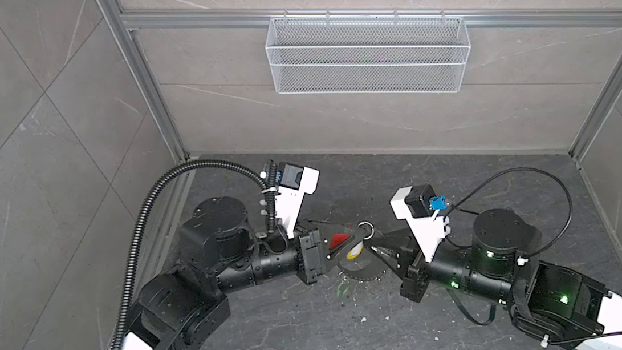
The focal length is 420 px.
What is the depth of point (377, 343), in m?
0.878
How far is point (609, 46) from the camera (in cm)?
100.3
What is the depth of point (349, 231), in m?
0.553
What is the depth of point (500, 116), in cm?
116.9
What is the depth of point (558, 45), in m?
1.004
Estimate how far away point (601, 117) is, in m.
1.134
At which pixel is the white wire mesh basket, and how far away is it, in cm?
(393, 60), 90.0 cm
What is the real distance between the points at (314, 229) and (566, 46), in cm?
84.6
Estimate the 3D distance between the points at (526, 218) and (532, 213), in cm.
2.3
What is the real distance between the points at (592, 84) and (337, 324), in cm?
89.2
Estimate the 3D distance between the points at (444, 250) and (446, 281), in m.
0.038
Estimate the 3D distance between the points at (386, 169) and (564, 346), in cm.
77.6
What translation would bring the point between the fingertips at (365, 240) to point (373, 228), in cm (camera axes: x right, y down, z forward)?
1.1, -1.9, -2.2
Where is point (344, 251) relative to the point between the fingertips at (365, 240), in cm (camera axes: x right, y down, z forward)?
-2.8, 1.0, -3.9
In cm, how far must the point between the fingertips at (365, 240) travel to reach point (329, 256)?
7.6
